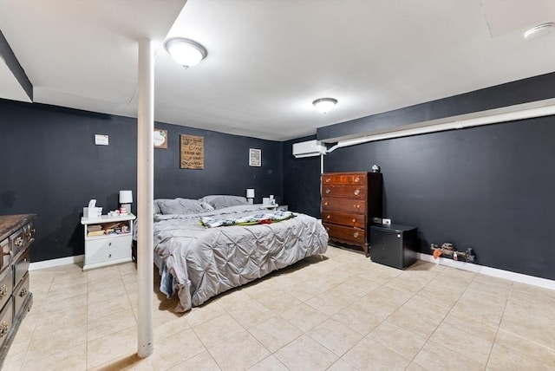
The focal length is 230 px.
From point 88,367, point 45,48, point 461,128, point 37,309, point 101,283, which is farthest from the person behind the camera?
point 461,128

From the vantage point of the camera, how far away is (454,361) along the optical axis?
63.4 inches

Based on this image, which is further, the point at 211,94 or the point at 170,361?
the point at 211,94

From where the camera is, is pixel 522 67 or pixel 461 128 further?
pixel 461 128

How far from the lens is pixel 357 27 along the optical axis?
5.71 ft

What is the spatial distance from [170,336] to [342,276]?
6.78 ft

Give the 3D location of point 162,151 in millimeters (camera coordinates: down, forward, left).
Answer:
(-644, 4406, 2160)

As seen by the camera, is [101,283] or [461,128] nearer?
[101,283]

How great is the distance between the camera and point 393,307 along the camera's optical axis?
2.30 m

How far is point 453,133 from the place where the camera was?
11.2 feet

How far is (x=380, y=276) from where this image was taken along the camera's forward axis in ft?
9.98

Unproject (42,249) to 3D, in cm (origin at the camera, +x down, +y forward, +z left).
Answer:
(89, 327, 328)

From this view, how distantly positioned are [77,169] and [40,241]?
3.58 feet

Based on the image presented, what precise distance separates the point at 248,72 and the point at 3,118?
331 cm

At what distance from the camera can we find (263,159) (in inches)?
235

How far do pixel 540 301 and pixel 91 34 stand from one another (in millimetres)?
4658

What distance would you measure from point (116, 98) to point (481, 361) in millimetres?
4330

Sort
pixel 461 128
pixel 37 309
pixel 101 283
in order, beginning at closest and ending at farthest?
1. pixel 37 309
2. pixel 101 283
3. pixel 461 128

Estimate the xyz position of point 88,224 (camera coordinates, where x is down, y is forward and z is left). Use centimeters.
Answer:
(53, 321, 259)

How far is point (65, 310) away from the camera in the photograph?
2.19 meters

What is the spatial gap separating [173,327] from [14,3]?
2.43m

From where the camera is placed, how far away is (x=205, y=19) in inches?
64.8

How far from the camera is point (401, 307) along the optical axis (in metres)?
2.30
